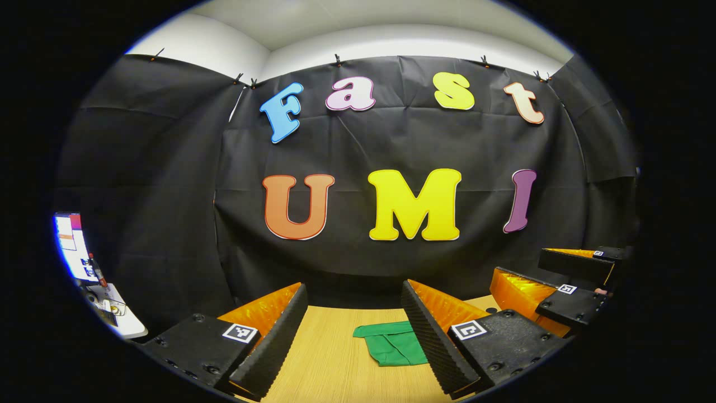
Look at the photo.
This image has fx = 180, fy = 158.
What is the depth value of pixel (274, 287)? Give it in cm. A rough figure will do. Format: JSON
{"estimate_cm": 65}

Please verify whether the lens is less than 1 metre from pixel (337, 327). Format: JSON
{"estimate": true}

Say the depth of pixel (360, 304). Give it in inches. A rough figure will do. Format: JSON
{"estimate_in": 25}

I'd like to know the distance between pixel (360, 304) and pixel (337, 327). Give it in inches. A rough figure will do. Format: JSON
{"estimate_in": 7}

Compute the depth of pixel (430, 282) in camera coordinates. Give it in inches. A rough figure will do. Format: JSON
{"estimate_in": 24}

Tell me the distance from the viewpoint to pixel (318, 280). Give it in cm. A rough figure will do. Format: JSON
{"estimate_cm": 63}

